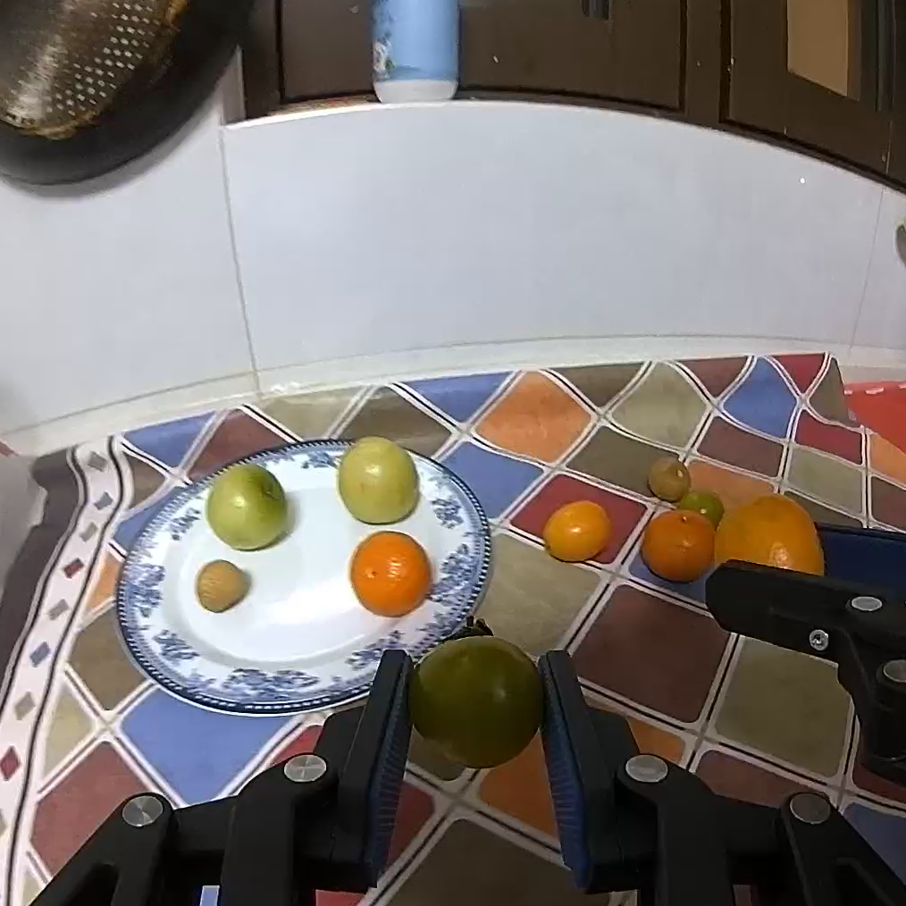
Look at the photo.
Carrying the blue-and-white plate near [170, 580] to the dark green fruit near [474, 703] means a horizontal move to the right in the frame.
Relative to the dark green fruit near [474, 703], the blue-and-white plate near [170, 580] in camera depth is farther.
